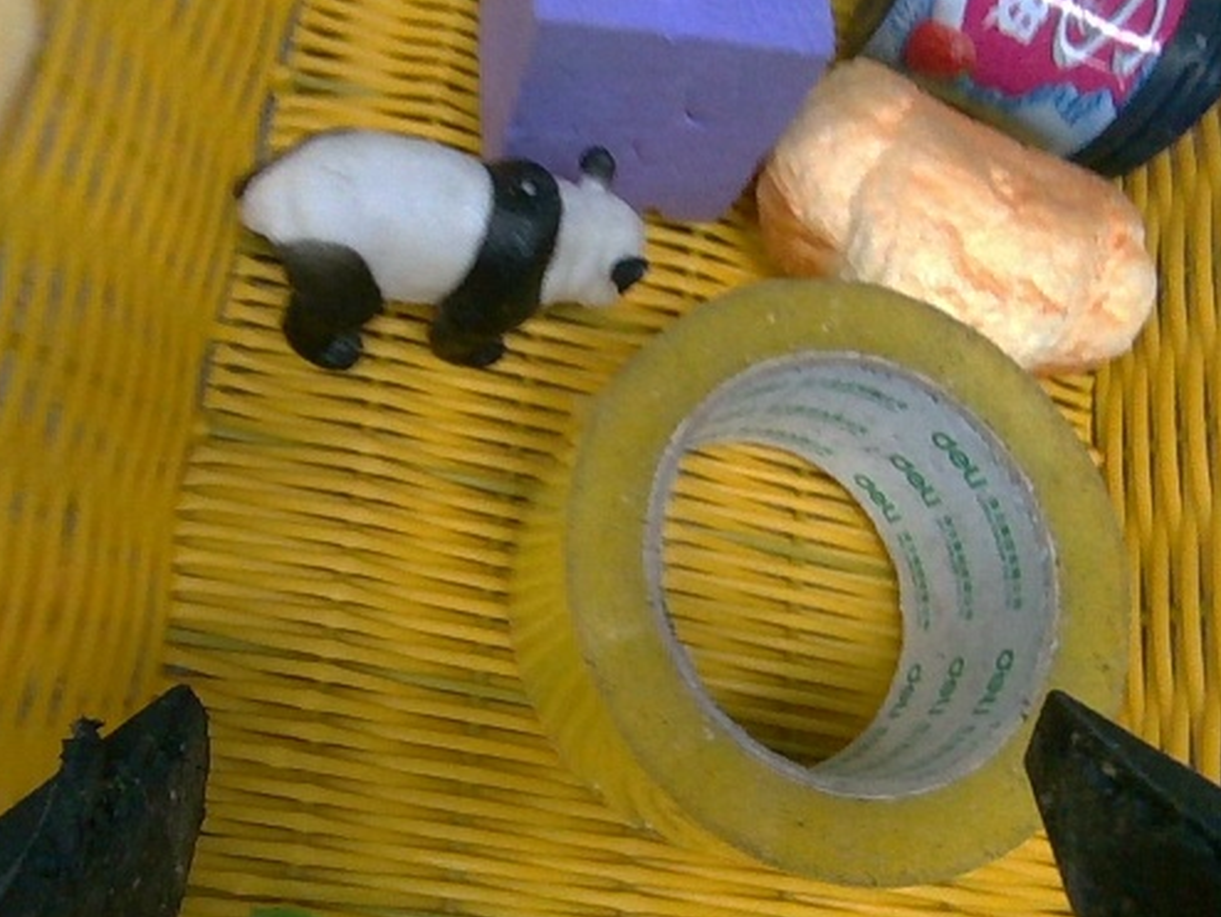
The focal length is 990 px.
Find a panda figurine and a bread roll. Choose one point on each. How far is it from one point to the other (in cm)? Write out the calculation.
Panda figurine: pixel (443, 236), depth ≈ 18.1 cm
Bread roll: pixel (967, 226), depth ≈ 19.7 cm
Gap in the image plane ≈ 10.4 cm
Depth gap = 19.7 - 18.1 = 1.6 cm
Straight-line distance = √(gap in the image plane² + depth gap²) = √(10.4² + 1.6²) = 10.5 cm
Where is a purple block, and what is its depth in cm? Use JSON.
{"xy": [653, 53], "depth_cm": 17.9}
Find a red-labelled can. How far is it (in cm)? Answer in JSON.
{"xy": [1064, 23], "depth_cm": 22.3}
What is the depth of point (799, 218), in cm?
21.2
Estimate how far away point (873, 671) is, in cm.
22.6
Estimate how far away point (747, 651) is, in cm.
22.1
